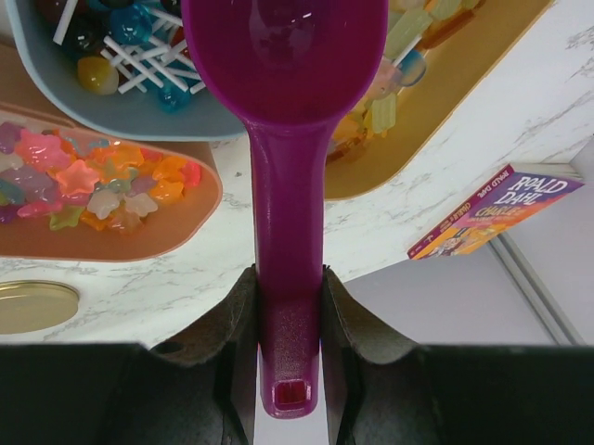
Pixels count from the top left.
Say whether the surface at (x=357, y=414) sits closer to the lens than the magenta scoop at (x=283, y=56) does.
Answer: Yes.
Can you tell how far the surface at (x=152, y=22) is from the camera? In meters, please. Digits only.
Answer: 0.135
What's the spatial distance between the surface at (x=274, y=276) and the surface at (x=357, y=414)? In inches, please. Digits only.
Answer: 2.1
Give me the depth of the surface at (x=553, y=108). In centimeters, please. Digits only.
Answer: 33.1
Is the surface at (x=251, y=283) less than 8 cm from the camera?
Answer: No.
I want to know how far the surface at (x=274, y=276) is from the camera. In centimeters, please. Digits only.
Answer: 11.1
